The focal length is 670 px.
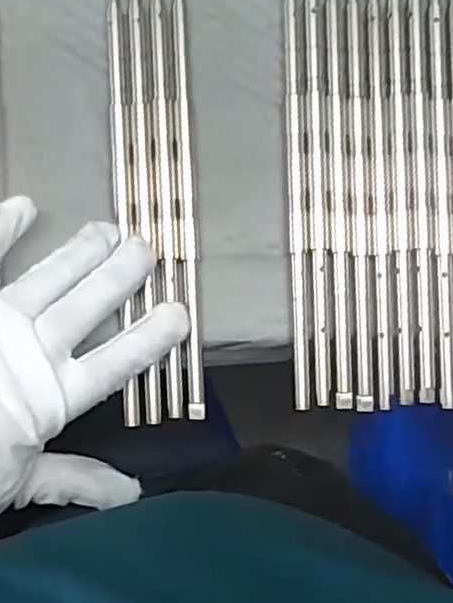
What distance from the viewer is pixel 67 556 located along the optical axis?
20.8 centimetres

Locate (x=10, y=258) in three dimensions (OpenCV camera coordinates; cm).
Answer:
(-9.6, -1.9, 29.2)

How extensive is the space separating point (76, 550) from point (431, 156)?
0.24 meters

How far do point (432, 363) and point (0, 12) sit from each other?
10.12 inches

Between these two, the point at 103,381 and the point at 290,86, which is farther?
the point at 290,86

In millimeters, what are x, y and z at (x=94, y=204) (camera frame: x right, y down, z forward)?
(-60, -44, 302)

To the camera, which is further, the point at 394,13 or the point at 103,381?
the point at 394,13

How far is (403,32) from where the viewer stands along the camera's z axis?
327 mm

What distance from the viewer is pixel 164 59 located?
1.010 feet

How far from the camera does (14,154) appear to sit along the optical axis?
29.9cm

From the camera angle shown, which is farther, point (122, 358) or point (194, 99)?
point (194, 99)

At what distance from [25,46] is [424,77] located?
0.19 meters

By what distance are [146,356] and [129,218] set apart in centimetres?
6.5

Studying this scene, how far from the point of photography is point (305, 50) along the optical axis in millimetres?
320

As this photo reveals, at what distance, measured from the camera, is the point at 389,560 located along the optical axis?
0.767ft

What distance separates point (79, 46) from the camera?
307 millimetres

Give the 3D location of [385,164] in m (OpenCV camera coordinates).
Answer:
(0.074, -0.065, 0.322)

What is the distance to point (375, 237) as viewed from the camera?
319 millimetres

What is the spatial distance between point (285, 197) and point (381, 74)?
0.242 ft

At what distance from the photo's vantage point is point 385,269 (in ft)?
1.05

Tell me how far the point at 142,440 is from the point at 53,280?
17.8 cm
